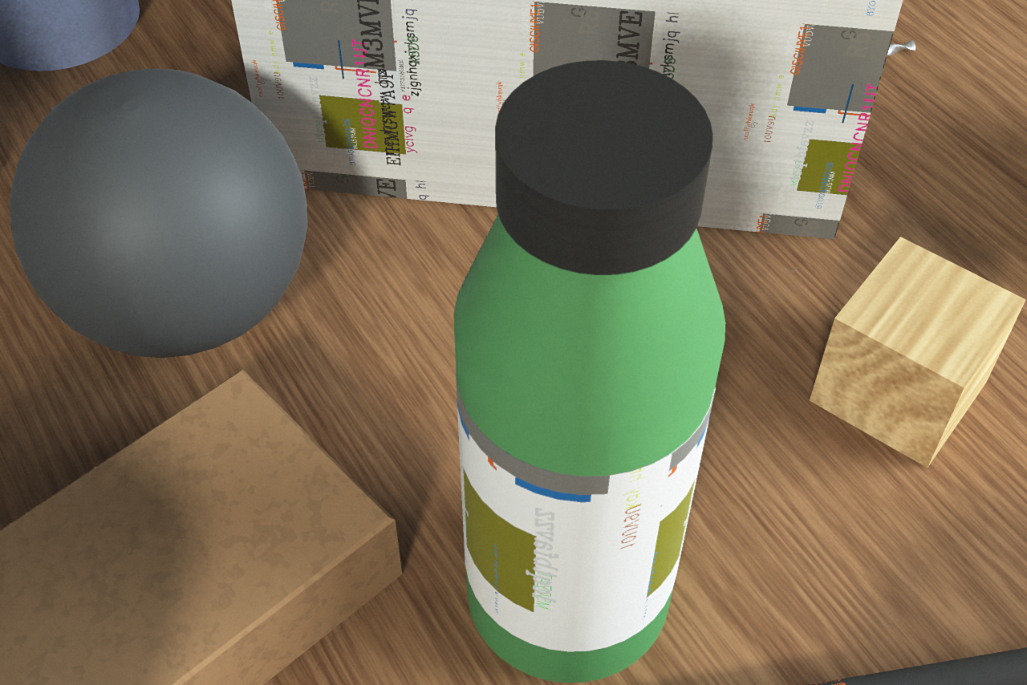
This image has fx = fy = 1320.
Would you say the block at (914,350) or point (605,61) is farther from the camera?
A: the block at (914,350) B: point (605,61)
A
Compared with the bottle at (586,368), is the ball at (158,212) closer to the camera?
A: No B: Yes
A
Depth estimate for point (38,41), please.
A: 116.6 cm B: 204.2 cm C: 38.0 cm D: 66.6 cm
C
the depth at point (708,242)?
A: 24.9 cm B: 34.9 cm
B
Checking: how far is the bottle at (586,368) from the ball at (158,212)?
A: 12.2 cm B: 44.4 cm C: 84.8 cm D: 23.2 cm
A
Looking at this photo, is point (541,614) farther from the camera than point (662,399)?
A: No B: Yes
B
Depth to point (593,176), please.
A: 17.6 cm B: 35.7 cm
A
